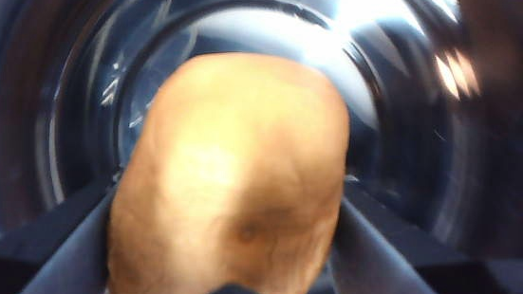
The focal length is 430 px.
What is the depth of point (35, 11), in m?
0.14
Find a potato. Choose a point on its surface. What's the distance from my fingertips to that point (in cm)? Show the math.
Where the fingertips would meet: pixel (226, 175), depth ≈ 13.4 cm
Potato: pixel (229, 181), depth ≈ 8.2 cm
Forward = object depth − fingertip depth = 8.2 − 13.4 = -5.2 cm
Right of the fingertips ≈ 0.1 cm
Down from the fingertips ≈ -0.9 cm
Total distance = √(forward² + right² + down²) = √((-5.2)² + 0.1² + (-0.9)²) = 5.3 cm
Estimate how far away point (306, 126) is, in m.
0.09
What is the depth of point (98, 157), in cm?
17.6
